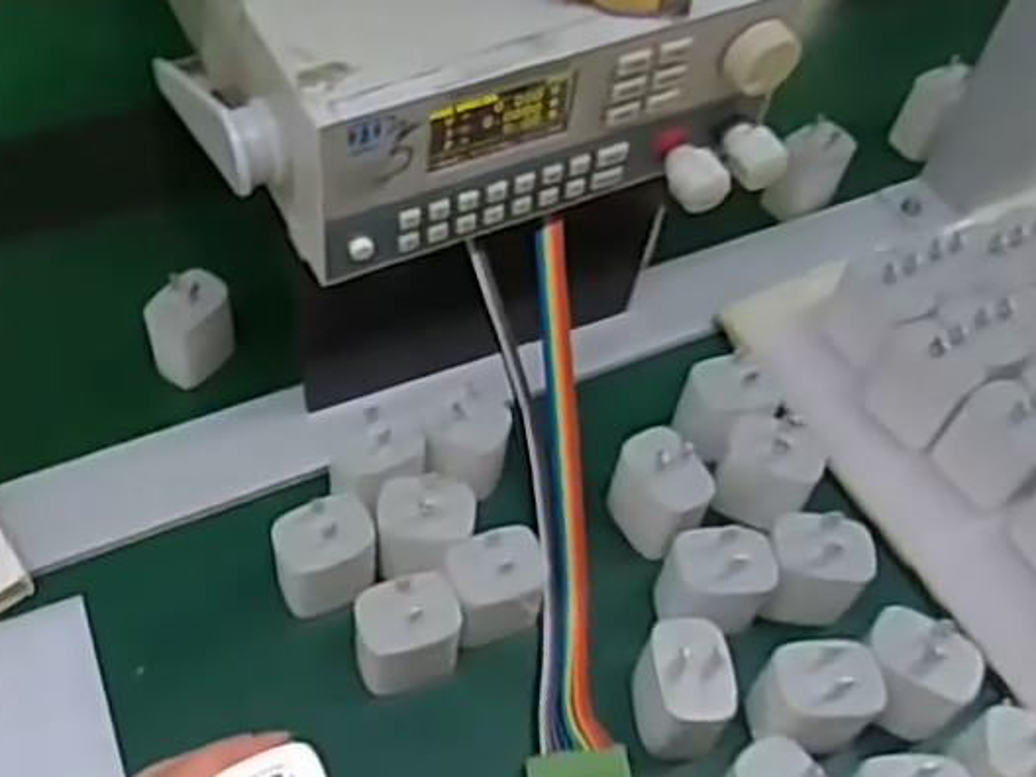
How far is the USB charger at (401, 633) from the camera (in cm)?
46.1
